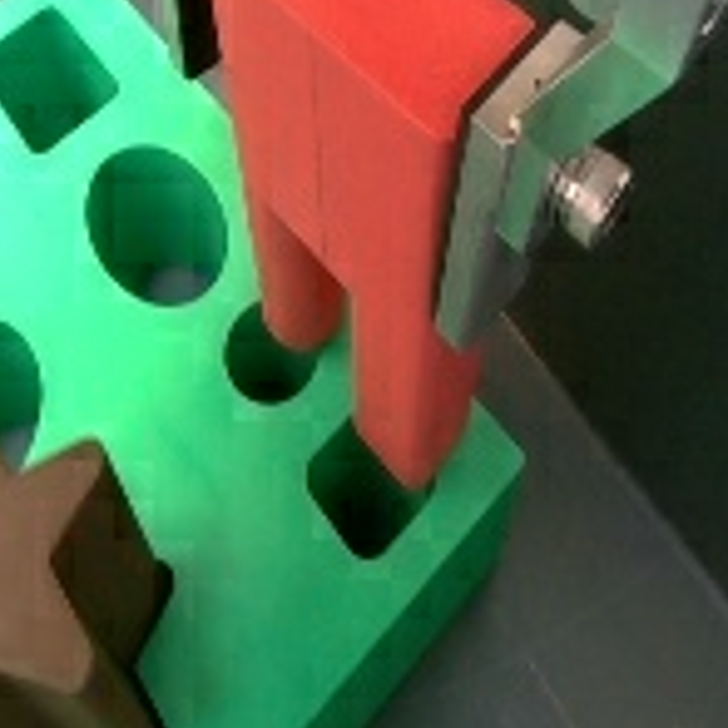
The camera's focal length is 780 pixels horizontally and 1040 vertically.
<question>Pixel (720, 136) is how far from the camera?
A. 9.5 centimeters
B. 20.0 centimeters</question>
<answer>B. 20.0 centimeters</answer>
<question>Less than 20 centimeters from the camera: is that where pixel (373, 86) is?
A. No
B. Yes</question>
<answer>B. Yes</answer>
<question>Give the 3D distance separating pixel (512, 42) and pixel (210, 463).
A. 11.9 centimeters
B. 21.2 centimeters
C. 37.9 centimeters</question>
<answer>A. 11.9 centimeters</answer>
